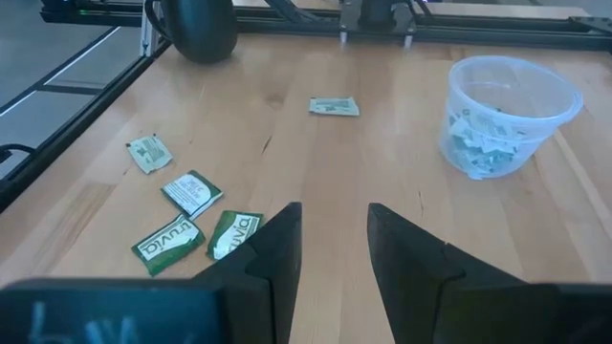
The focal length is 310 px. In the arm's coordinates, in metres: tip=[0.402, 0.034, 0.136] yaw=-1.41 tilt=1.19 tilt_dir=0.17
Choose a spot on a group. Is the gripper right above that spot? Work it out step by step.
Group: pixel (192, 215)
Going straight down, the gripper lands: below the image
Error right in the image ≈ -0.116 m
Error up in the image ≈ 0.115 m
Image right, in the arm's axes = (cos(yaw), sin(yaw)) = (cos(-1.41), sin(-1.41)) = (0.160, -0.987)
Image up, in the arm's axes = (-sin(yaw), cos(yaw)) = (0.987, 0.160)
Move = error right * image right + error up * image up = -0.116 * (0.160, -0.987) + 0.115 * (0.987, 0.160) = (0.095, 0.133) m
Goal = tip + move = (0.402, 0.034) + (0.095, 0.133) = (0.497, 0.167) m
Length of the move = sqrt(0.095^2 + 0.133^2) = 0.163 m
Lined up (within 0.02 m)? 0.163 >= 0.02, so no
